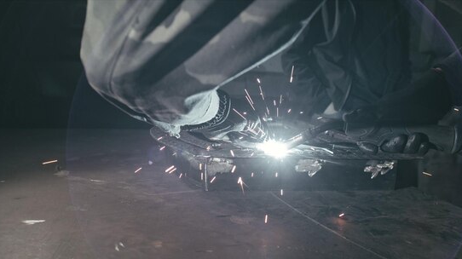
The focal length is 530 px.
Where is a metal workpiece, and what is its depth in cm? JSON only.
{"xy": [268, 167], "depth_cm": 84.2}
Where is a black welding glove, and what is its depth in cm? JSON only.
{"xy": [407, 113], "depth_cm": 78.2}
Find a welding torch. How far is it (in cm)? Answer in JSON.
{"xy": [380, 135], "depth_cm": 78.5}
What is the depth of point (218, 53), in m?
0.510
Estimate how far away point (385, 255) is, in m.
0.621
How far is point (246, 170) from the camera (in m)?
0.838
